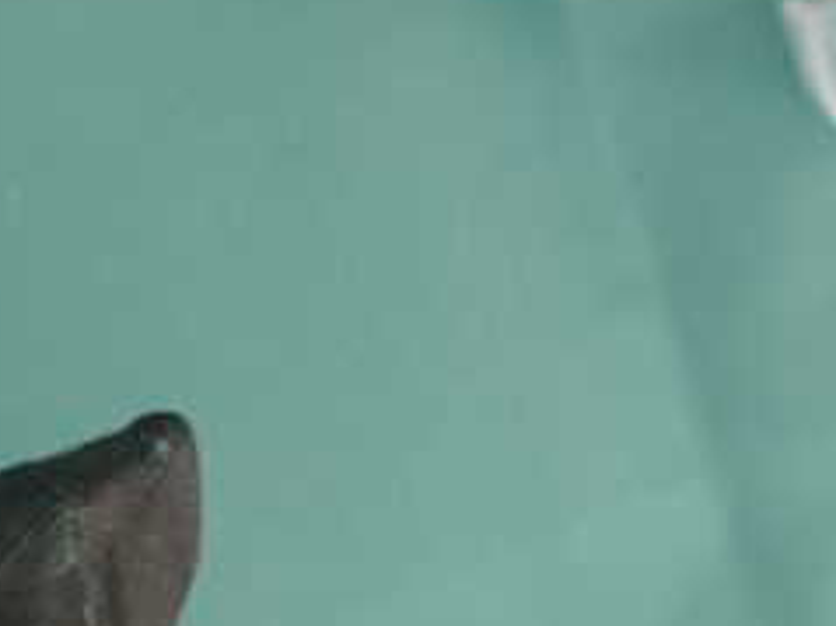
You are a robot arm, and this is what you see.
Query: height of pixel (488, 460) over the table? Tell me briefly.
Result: It's 0.000 m up.
